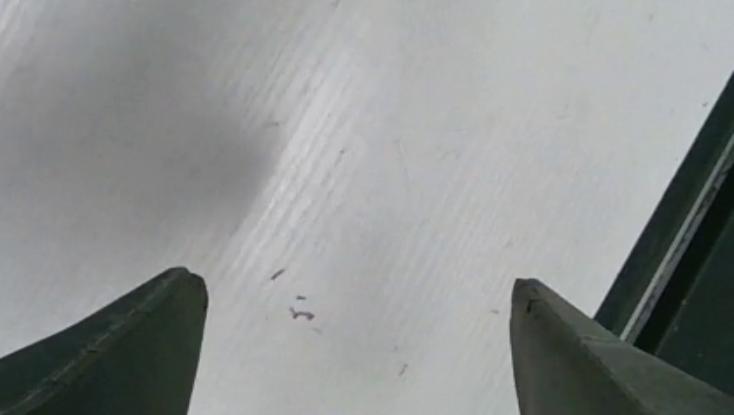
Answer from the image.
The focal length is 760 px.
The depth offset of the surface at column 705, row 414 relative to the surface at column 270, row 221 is -15.6 cm.
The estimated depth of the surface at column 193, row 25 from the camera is 21.5 cm.
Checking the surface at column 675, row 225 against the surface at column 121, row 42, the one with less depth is the surface at column 121, row 42.
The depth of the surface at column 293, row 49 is 22.7 cm.
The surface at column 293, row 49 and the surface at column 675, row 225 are 16.9 cm apart.
